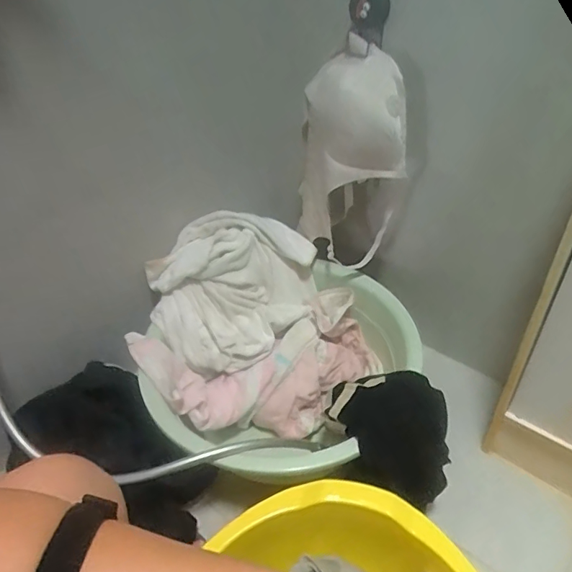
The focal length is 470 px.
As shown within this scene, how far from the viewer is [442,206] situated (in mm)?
850

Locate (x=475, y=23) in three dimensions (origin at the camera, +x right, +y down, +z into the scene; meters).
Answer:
(0.267, -0.369, 0.663)

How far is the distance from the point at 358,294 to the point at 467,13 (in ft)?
1.582

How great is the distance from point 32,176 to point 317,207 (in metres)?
0.471

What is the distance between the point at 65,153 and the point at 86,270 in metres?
0.408

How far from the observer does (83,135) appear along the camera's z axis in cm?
57.3

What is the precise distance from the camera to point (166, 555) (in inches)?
9.54

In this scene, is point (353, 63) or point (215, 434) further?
point (215, 434)

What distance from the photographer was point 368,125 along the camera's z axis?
695mm

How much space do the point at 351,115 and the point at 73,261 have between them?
0.609 meters

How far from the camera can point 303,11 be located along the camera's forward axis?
2.374ft

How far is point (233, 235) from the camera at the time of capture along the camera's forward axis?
0.890 meters

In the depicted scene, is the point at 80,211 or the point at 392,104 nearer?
the point at 392,104

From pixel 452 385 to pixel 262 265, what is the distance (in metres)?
0.443

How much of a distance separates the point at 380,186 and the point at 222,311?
371 millimetres

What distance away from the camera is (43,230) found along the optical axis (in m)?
0.819

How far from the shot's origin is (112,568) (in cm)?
23.1

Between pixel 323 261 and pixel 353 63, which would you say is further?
pixel 323 261

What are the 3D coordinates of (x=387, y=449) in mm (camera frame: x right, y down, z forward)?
(143, 231, 665)

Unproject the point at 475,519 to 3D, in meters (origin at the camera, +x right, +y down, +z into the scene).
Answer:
(0.308, 0.380, 0.767)

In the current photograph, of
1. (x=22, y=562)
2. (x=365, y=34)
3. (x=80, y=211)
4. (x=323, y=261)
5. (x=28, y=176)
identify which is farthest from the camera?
(x=323, y=261)

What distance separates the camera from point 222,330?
838 millimetres

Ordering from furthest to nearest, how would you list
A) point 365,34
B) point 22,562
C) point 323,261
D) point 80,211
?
1. point 323,261
2. point 80,211
3. point 365,34
4. point 22,562
